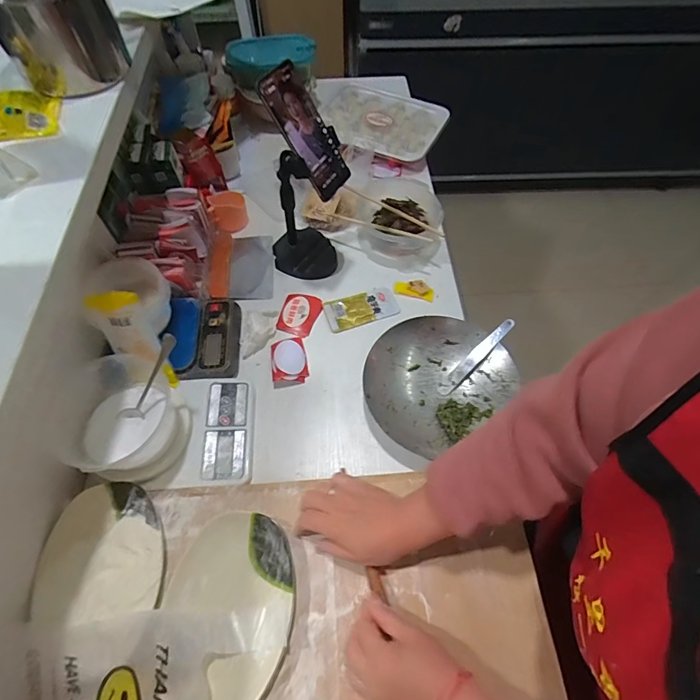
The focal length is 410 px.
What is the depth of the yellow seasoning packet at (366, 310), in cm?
70.0
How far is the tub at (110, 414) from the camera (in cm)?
52.7
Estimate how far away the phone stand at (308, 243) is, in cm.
65.7
